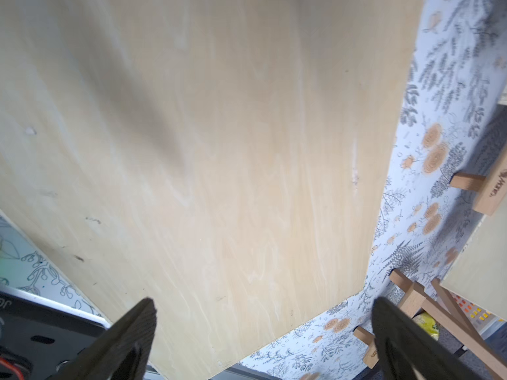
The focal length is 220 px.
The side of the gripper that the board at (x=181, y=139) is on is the left.
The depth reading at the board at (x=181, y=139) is 14 cm.
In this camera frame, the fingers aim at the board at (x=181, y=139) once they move up.
